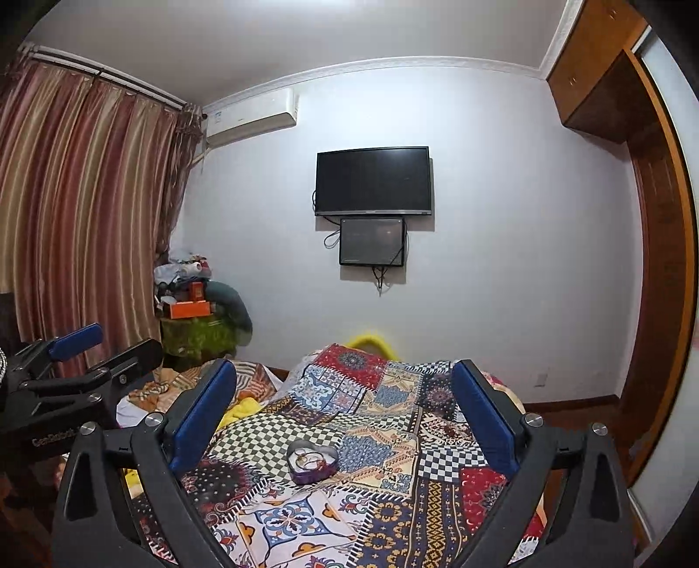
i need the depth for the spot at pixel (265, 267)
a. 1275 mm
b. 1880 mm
b. 1880 mm
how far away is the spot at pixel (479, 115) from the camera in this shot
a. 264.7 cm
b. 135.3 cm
b. 135.3 cm
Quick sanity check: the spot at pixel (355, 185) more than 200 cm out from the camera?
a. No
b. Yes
a. No
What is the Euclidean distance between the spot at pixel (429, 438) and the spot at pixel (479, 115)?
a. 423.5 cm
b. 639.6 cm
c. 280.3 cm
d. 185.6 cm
d. 185.6 cm
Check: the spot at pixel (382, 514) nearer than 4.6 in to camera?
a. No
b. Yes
a. No
